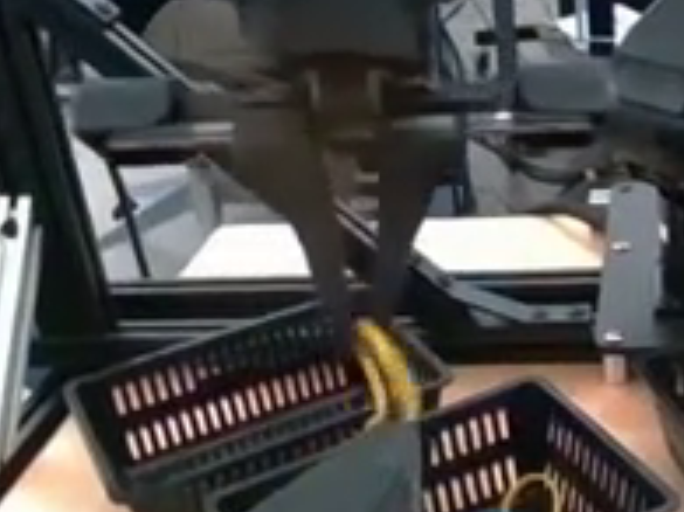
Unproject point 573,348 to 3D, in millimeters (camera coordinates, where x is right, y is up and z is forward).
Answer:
(126, -50, 605)

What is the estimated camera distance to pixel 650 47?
0.516m

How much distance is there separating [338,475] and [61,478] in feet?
1.729

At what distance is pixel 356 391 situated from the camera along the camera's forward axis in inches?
23.67

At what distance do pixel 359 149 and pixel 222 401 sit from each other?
238mm

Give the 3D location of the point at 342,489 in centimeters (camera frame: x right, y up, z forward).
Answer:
(0.0, -1.8, 8.8)

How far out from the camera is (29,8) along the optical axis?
1.959ft

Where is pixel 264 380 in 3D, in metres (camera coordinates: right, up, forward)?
(-0.037, -0.063, 0.591)

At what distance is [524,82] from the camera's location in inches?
15.79

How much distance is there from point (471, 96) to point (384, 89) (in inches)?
1.43

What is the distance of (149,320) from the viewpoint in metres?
0.707

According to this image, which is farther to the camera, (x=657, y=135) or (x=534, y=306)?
(x=534, y=306)

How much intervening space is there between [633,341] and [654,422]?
44mm

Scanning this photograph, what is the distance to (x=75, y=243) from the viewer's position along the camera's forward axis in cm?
65.4

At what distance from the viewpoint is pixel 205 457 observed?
57.2cm

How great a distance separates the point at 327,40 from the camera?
1.170 ft

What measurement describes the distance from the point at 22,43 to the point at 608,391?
346 mm

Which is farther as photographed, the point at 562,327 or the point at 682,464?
the point at 562,327

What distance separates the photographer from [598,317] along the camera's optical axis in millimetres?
598

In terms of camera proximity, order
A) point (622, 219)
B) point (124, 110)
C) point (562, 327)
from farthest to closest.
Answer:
point (622, 219) → point (562, 327) → point (124, 110)

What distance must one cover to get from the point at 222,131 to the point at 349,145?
4.3 centimetres

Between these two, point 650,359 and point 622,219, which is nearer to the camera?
point 650,359

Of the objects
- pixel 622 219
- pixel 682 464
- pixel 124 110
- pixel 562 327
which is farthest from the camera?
pixel 622 219
